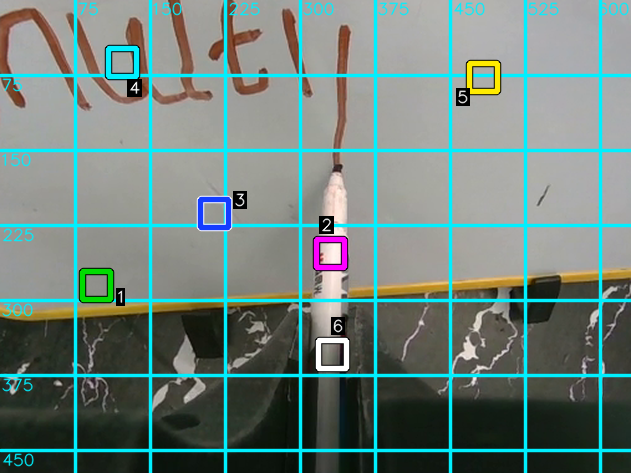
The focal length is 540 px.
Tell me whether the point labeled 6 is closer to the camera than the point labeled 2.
Yes
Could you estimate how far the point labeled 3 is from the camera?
Roughly 8.3 in
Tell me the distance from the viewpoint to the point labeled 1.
Roughly 9.3 in
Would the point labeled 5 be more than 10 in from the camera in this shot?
No
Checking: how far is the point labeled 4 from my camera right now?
Roughly 6.5 in
